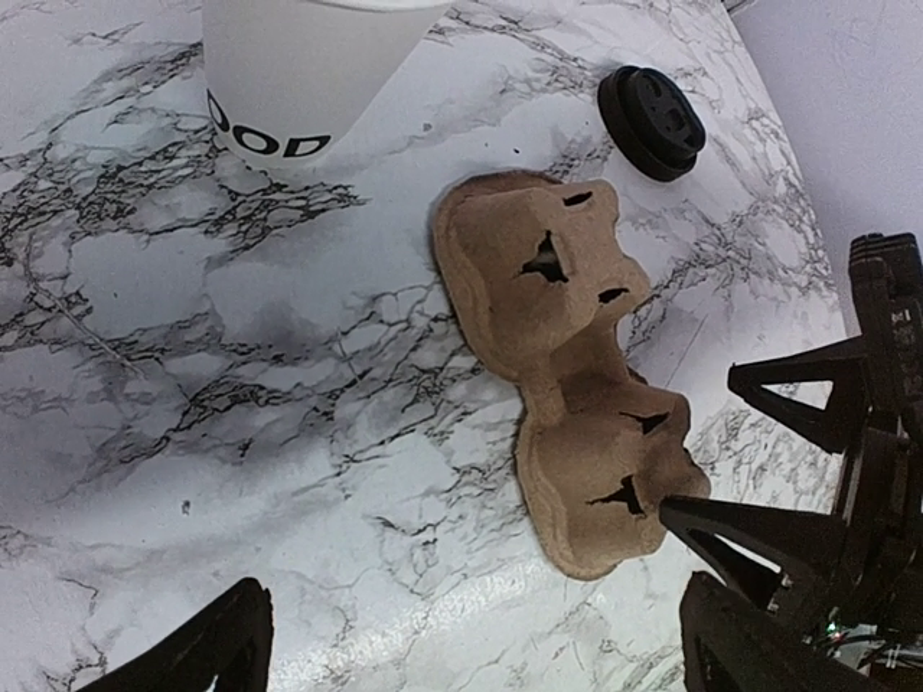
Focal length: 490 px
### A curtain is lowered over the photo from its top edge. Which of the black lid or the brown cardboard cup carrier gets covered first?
the black lid

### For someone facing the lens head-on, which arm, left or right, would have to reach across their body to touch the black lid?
right

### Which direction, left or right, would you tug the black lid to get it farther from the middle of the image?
right

